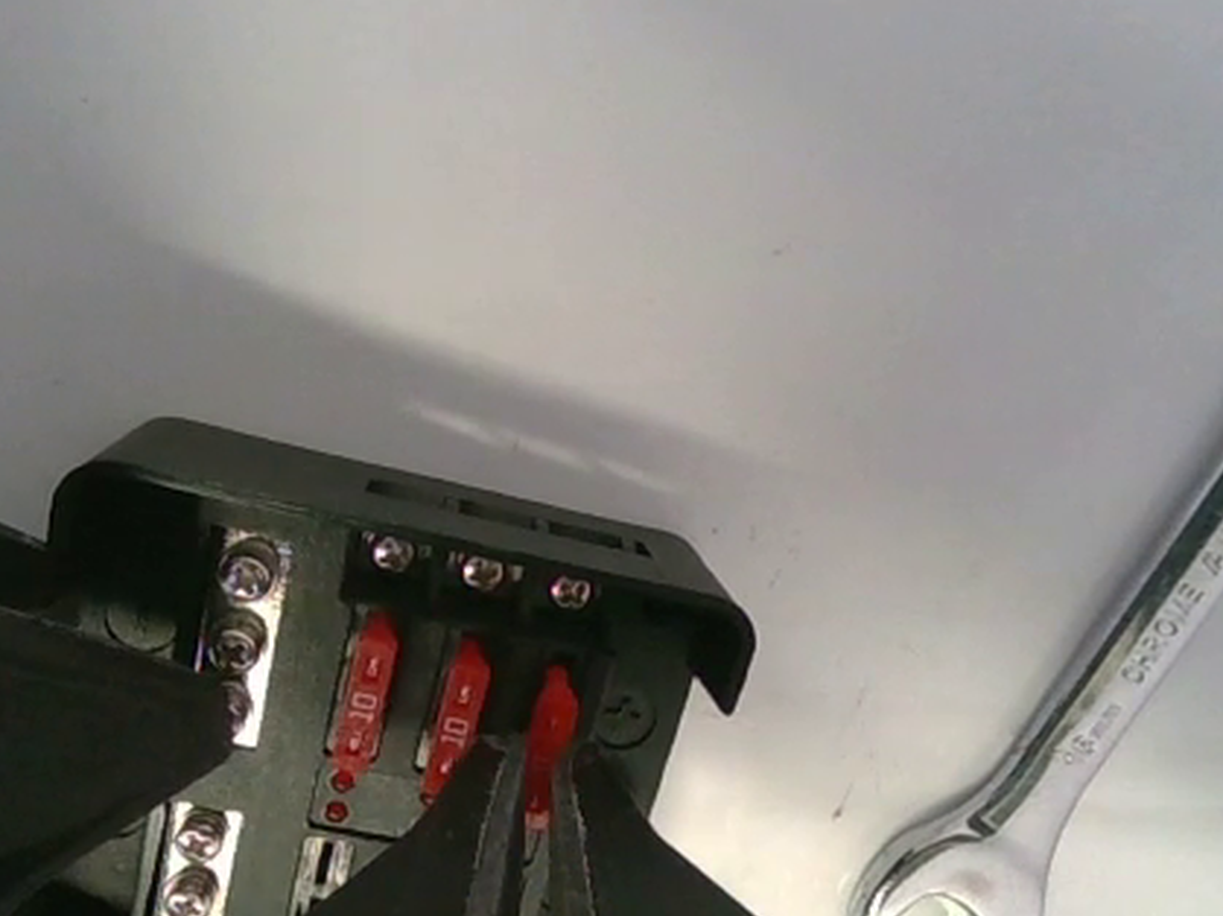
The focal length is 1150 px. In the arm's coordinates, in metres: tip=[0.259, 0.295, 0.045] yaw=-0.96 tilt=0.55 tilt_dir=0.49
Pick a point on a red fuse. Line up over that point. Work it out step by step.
Red fuse: at (468, 678)
Going straight down, the gripper lands at: (506, 673)
Offset right in the image ≈ -0.006 m
Offset up in the image ≈ 0.011 m
Image right, in the arm's axes = (cos(yaw), sin(yaw)) = (cos(-0.96), sin(-0.96)) = (0.574, -0.819)
Image up, in the arm's axes = (-sin(yaw), cos(yaw)) = (0.819, 0.574)
Move = offset right · image right + offset up · image up = -0.006 · (0.574, -0.819) + 0.011 · (0.819, 0.574) = (0.006, 0.011) m
Goal = tip + move = (0.259, 0.295) + (0.006, 0.011) = (0.265, 0.306) m
Distance to move = √(0.006² + 0.011²) = 0.013 m
Already lined up (within 0.02 m)? 0.013 < 0.02, so yes
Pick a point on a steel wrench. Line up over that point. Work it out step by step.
Steel wrench: at (979, 853)
Going straight down, the gripper lands at: (506, 673)
Offset right in the image ≈ 0.079 m
Offset up in the image ≈ -0.033 m
Image right, in the arm's axes = (cos(yaw), sin(yaw)) = (cos(-0.96), sin(-0.96)) = (0.574, -0.819)
Image up, in the arm's axes = (-sin(yaw), cos(yaw)) = (0.819, 0.574)
Move = offset right · image right + offset up · image up = 0.079 · (0.574, -0.819) + (-0.033) · (0.819, 0.574) = (0.018, -0.084) m
Goal = tip + move = (0.259, 0.295) + (0.018, -0.084) = (0.277, 0.211) m
Distance to move = √(0.018² + (-0.084)²) = 0.086 m
Already lined up (within 0.02 m)? 0.086 ≥ 0.02, so no
